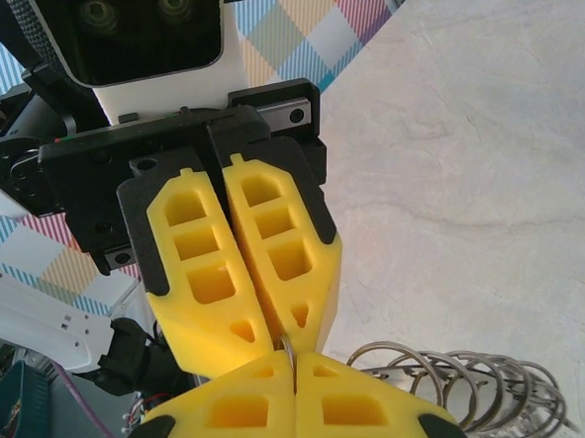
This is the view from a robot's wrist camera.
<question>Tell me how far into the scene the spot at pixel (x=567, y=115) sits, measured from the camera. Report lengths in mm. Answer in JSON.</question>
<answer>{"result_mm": 415}</answer>
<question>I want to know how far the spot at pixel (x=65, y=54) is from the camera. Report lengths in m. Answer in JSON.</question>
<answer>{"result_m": 0.098}</answer>
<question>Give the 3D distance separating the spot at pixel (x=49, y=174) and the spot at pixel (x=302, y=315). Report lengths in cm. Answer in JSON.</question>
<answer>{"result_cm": 8.7}</answer>
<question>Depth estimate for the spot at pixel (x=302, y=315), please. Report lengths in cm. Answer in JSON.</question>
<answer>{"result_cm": 9.8}</answer>
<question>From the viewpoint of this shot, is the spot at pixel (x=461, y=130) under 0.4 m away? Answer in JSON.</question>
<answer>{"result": false}</answer>
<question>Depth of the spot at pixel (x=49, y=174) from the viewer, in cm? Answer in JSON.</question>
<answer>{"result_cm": 11.7}</answer>
